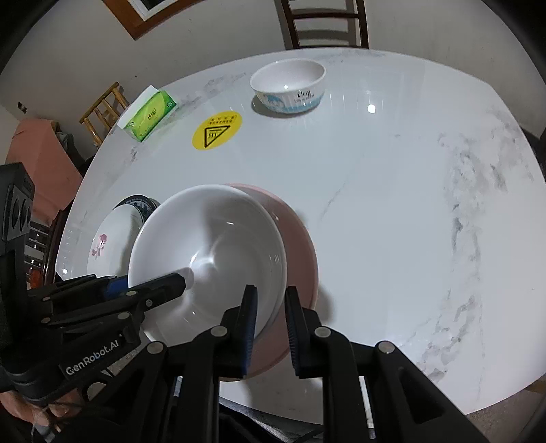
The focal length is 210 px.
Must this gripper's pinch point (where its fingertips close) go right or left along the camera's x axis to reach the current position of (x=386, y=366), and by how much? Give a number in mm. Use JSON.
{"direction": "right", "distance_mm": 39}

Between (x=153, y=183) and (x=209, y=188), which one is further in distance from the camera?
(x=153, y=183)

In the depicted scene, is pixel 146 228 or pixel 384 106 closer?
pixel 146 228

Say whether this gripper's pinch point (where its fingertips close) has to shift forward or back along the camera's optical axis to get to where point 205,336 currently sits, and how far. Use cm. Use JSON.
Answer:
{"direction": "back", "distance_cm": 5.7}

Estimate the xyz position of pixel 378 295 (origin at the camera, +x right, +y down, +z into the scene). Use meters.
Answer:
(0.106, 0.058, 0.178)

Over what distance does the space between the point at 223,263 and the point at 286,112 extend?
0.235 meters

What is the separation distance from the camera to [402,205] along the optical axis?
19.8cm

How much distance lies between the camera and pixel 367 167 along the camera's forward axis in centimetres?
22.5

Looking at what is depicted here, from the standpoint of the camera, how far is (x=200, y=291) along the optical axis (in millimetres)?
167

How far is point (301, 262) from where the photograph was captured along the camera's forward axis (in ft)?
0.418

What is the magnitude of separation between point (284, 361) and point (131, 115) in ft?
1.897

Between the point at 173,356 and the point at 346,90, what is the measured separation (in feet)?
1.335

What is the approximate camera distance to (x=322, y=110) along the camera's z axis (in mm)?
276

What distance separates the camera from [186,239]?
0.163 meters

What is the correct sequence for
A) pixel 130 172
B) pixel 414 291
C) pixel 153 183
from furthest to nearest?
pixel 130 172
pixel 153 183
pixel 414 291

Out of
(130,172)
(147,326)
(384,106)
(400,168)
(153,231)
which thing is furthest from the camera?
(130,172)

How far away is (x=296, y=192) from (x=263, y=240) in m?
0.115

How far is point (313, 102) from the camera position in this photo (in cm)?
25.2

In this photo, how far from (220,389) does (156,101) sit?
57.8 centimetres

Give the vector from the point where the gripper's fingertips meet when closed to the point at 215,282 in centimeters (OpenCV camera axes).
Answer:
(-4.6, 0.3, 4.0)

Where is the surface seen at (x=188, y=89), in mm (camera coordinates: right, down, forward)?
(-226, -406, 446)

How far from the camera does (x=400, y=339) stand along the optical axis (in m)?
0.156

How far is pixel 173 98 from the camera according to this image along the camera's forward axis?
0.450m

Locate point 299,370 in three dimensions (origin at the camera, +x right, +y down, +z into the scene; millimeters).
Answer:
(11, 49, 64)

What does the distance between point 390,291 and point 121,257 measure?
0.379m

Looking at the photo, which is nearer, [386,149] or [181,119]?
[386,149]

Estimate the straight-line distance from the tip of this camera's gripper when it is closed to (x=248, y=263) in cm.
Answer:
3.9
